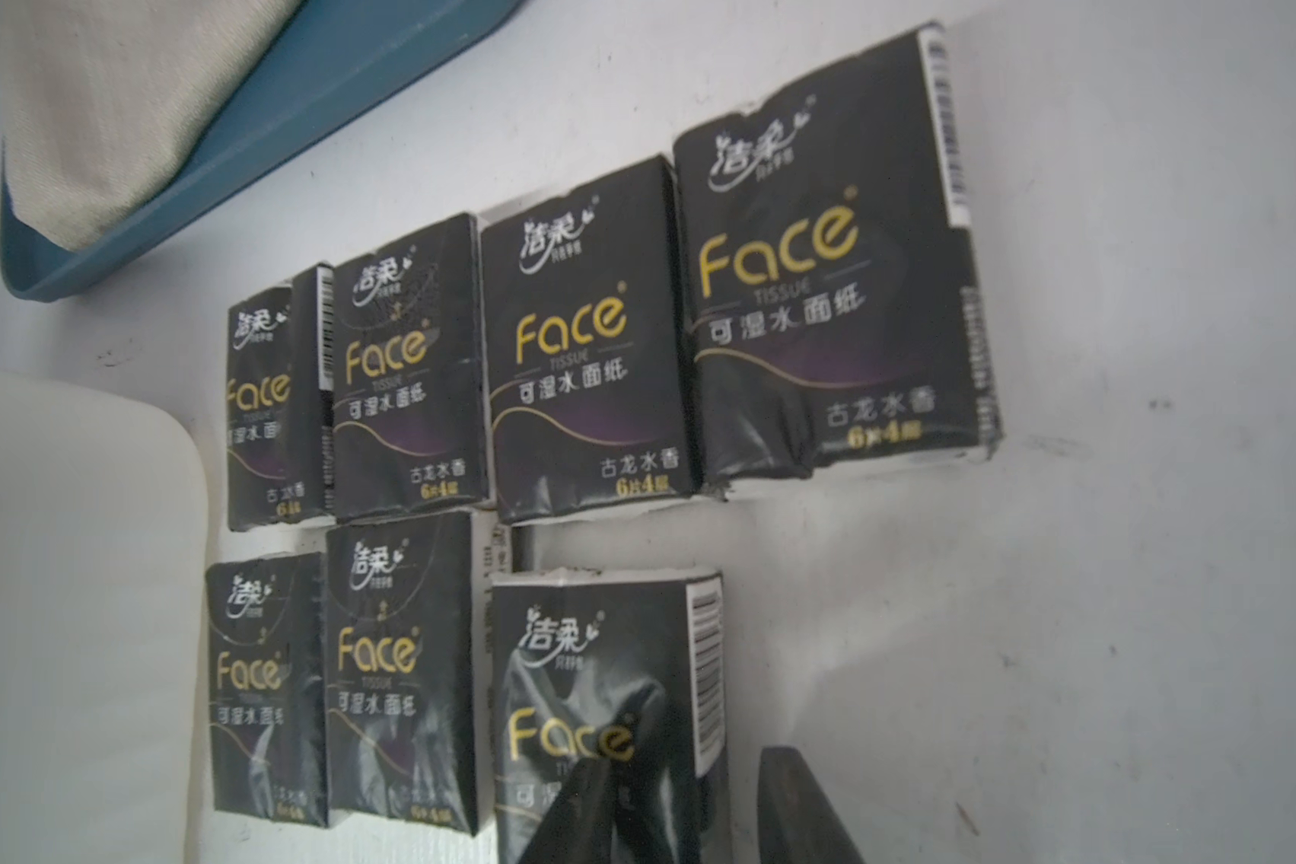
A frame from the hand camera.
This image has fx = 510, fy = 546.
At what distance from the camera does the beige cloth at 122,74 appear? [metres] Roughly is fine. 0.19 metres.
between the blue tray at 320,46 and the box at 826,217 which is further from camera The blue tray.
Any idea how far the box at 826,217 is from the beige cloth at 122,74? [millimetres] 266 millimetres.
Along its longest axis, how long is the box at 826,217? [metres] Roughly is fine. 0.06 metres.
